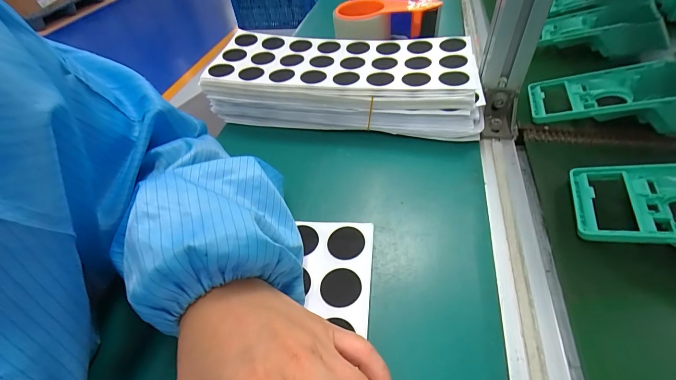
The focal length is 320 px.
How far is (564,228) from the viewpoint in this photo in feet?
0.913

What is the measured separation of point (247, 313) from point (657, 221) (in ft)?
1.039

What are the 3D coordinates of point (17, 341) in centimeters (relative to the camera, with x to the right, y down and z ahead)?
(-14.5, 6.9, 14.6)

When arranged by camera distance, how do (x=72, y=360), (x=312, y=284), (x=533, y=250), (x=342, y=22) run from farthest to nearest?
(x=342, y=22) > (x=533, y=250) > (x=312, y=284) > (x=72, y=360)

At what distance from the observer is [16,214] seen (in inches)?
5.42

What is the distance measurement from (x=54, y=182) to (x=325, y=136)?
0.266 m

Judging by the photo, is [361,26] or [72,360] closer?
[72,360]

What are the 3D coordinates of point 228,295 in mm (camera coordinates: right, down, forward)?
(-59, 57, 175)

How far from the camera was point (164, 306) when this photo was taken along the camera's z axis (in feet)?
0.546

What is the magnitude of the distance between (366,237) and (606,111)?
0.981ft

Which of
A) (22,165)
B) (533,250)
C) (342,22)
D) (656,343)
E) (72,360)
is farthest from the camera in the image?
(342,22)

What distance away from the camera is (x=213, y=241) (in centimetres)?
16.7

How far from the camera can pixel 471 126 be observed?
1.115ft

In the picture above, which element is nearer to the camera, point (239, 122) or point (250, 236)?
point (250, 236)

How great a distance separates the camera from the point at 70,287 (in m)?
0.159

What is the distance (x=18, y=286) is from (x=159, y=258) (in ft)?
0.185

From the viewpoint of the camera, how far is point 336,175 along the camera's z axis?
1.257 ft

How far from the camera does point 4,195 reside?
13.6 centimetres

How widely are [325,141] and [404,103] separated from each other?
9.9 centimetres

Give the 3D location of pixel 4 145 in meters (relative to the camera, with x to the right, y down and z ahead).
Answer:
(-0.138, -0.018, 0.134)

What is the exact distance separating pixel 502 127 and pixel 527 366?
247 mm

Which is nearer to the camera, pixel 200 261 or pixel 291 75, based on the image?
pixel 200 261

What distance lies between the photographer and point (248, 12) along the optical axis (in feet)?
7.974
